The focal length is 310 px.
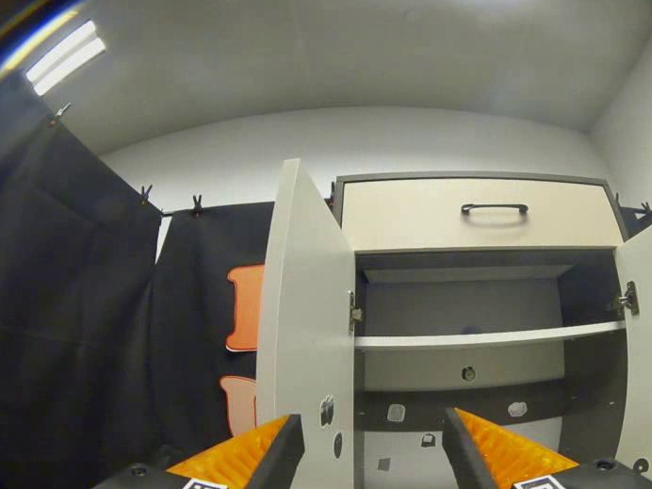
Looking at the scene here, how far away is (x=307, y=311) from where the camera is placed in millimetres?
236

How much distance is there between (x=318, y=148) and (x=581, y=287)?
1.656 meters

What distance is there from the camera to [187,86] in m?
1.693

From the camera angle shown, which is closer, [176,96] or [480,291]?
[480,291]

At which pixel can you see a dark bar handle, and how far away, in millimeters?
(494, 208), 419 millimeters

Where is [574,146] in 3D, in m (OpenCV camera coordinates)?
(1.696, -0.876, 1.493)

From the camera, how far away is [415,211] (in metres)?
0.454

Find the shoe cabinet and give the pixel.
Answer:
[482, 348]

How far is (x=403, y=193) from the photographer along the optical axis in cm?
47.6

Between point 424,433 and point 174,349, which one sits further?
point 174,349

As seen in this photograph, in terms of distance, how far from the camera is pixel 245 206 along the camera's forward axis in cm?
100.5

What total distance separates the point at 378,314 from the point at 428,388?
0.218 metres

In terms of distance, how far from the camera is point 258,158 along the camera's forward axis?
5.837 feet

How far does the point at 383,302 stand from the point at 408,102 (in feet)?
6.161

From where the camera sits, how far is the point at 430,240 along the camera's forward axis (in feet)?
1.389

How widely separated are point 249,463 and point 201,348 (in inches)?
32.32

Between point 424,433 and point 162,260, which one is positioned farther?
point 162,260

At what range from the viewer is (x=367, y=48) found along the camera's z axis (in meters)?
1.467

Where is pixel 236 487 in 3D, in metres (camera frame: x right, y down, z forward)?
(-0.035, 0.090, 0.067)
